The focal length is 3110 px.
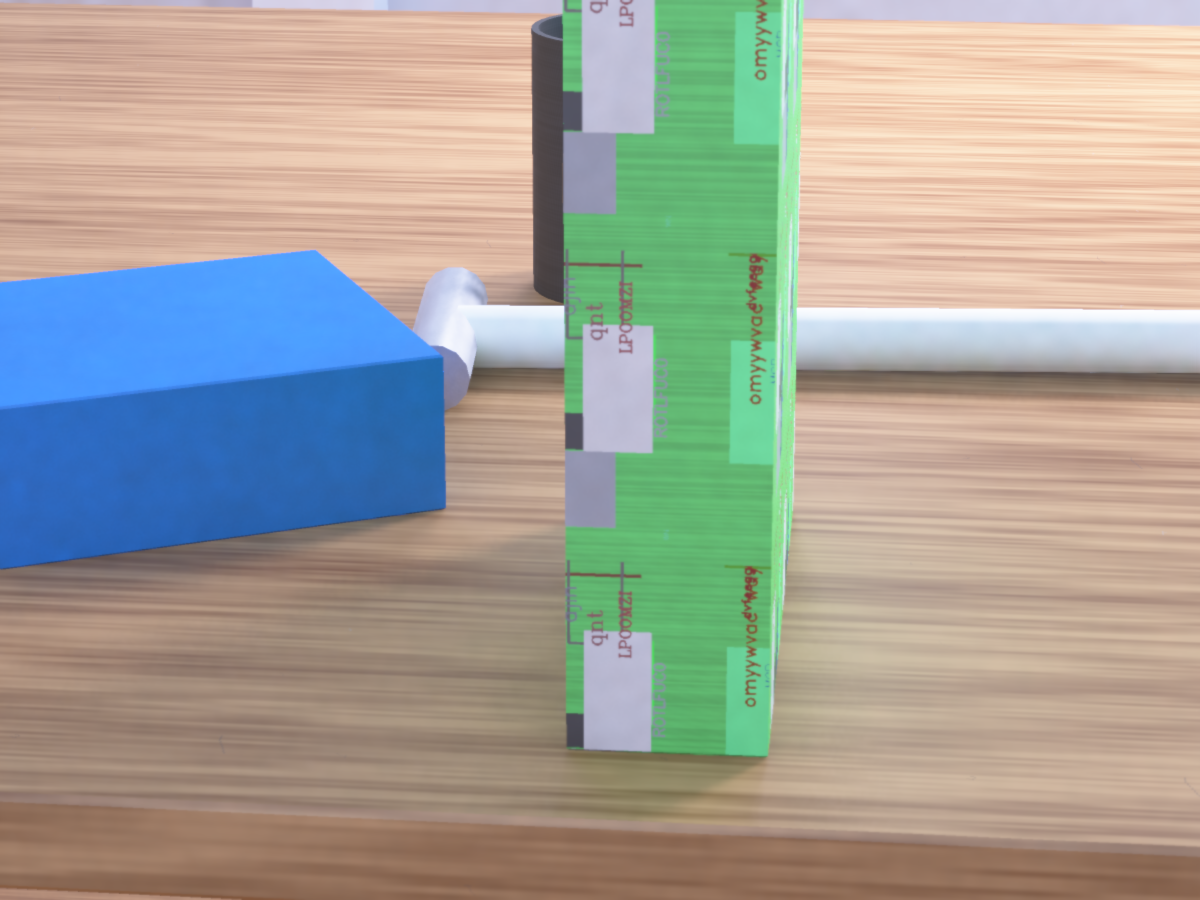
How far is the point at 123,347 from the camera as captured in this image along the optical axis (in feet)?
3.54

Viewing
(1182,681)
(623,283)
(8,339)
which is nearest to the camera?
(623,283)

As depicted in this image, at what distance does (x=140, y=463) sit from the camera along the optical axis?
1.04 metres

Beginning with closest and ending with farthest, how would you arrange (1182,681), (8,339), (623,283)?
(623,283) → (1182,681) → (8,339)

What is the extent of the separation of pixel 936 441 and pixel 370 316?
217 mm

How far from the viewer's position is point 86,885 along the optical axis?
2.874 ft

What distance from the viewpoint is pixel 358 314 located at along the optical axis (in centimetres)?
111.6

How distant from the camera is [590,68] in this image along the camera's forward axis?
0.83 meters

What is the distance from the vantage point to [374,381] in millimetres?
1063

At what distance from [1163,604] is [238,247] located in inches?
21.98

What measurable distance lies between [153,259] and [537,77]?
20.7cm

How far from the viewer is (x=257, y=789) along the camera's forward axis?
0.87 m

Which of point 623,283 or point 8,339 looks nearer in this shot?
point 623,283

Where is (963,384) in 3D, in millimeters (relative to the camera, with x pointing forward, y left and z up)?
(1224, -143, 26)

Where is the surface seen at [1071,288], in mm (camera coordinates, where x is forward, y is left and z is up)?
(1352, -205, 70)

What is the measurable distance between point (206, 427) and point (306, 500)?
46mm

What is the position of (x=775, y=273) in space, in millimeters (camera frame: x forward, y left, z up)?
(845, -48, 48)

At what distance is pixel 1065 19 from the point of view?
3.66 metres

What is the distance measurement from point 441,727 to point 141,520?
0.18 meters

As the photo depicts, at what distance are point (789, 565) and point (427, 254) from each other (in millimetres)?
415

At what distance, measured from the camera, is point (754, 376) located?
33.66 inches

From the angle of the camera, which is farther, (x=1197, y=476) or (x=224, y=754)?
(x=1197, y=476)

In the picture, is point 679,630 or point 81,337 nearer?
point 679,630
